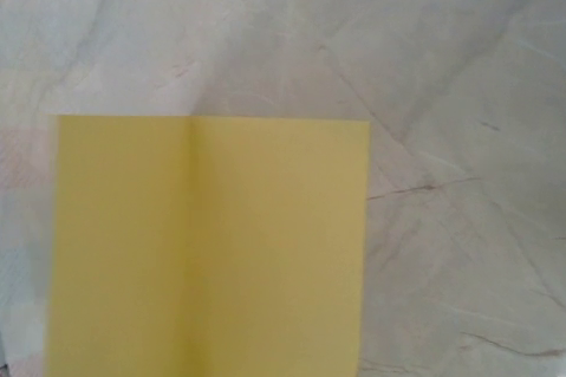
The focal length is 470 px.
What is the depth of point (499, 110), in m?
0.117
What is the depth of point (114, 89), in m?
0.259
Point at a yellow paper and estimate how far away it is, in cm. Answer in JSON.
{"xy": [209, 238], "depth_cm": 21.0}
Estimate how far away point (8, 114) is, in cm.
40.6
